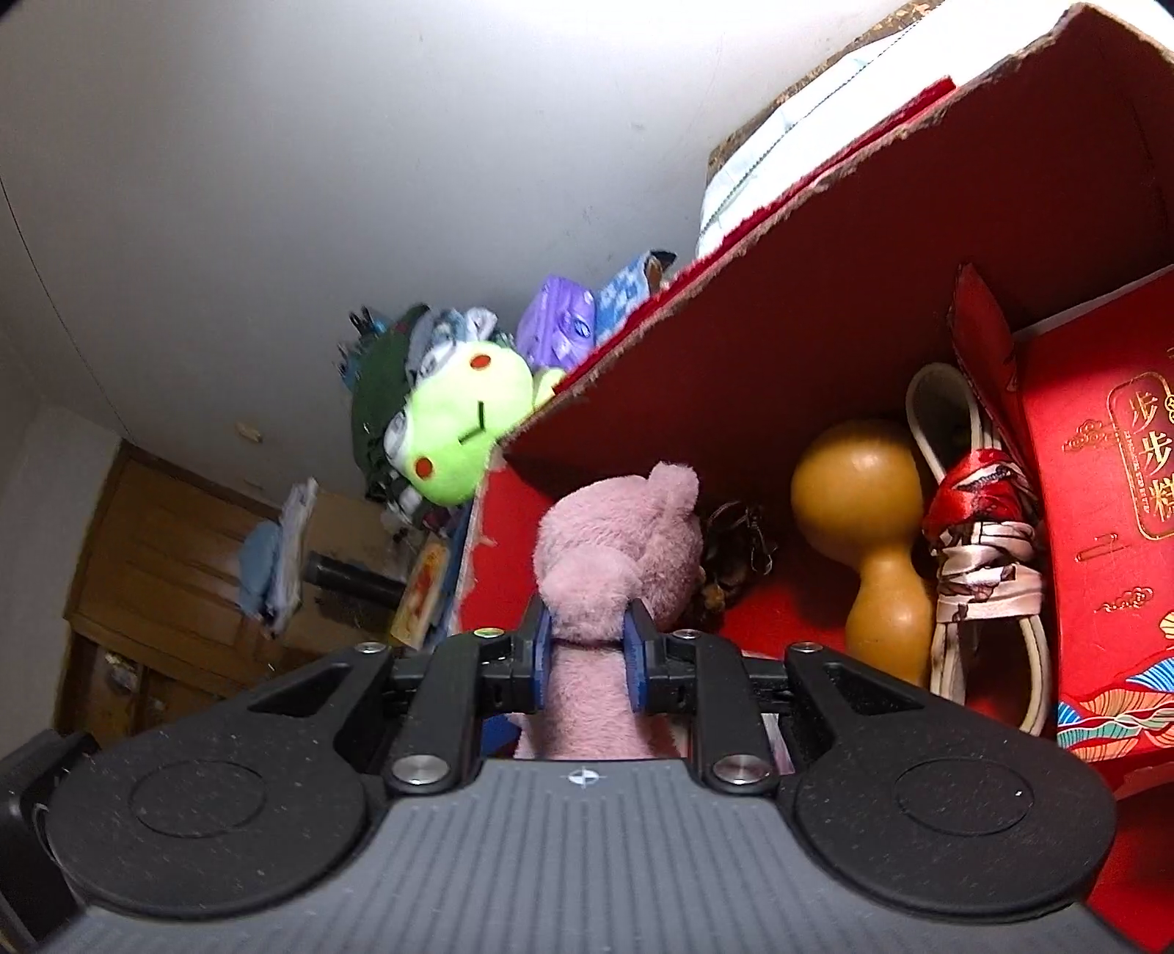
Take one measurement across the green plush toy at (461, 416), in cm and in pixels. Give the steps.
Actual size ≈ 14.2 cm
Edge pixels: (413, 484), (509, 349)
Size in the image = √((509 - 413)² + (484 - 349)²) = 166 px
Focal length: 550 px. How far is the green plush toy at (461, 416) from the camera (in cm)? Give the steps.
Distance = focal length · actual size / size in the image = 550 · 14.2 / 166 = 47.0 cm
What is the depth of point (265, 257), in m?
0.786
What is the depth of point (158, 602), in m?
1.895
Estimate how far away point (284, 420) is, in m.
1.378
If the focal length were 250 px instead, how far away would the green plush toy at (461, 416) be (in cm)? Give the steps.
Distance = focal length · actual size / size in the image = 250 · 14.2 / 166 = 21.4 cm
